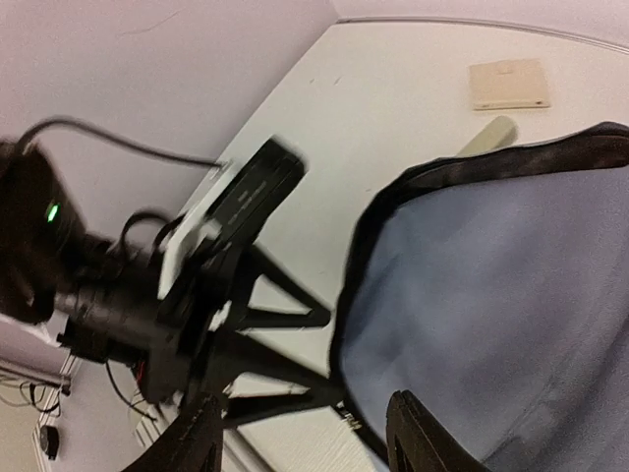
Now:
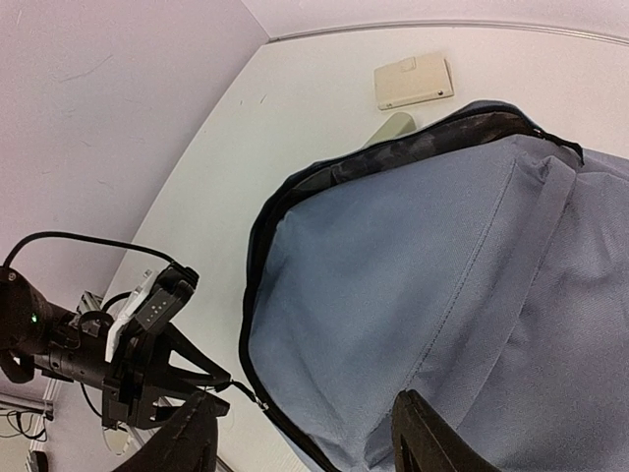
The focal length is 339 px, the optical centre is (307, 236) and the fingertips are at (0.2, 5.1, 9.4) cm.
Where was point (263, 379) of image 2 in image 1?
[356, 393]
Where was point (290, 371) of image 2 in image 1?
[391, 388]
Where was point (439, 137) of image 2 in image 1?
[566, 153]
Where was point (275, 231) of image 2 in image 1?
[382, 228]
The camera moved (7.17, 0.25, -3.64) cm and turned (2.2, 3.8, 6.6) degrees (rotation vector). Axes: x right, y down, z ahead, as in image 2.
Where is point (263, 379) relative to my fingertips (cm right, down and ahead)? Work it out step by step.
Match in image 1: (356, 393)
Lens distortion: too large to triangulate
Depth by eye ~ 26.7 cm
Right of the camera ~ -3.7 cm
Down from the camera ~ 12.0 cm
From the fingertips = (right, down, depth) - fingertips = (-3.7, 12.0, 26.7) - (0.2, 5.1, 9.4) = (-3.9, 6.9, 17.3) cm
Between the fingers? no
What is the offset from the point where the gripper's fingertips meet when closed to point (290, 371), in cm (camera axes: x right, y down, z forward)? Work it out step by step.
Match in image 1: (391, 388)
Lens distortion: too large to triangulate
Depth by eye ~ 25.8 cm
Right of the camera ~ -1.3 cm
Down from the camera ~ 10.8 cm
From the fingertips = (right, down, depth) - fingertips = (-1.3, 10.8, 25.8) - (0.2, 5.1, 9.4) = (-1.5, 5.7, 16.4) cm
Between the fingers? no
